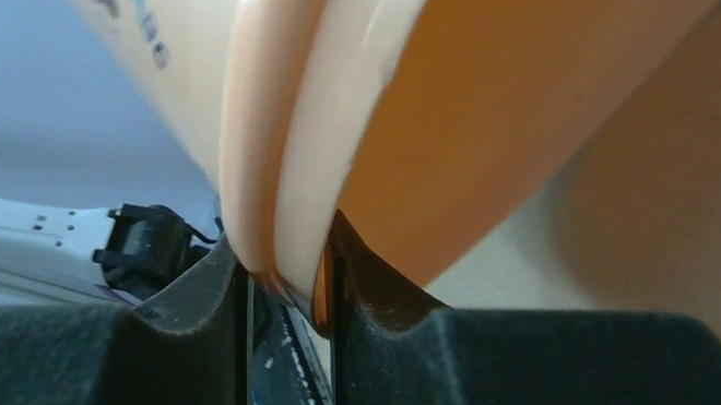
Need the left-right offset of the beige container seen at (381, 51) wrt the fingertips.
1.2 centimeters right
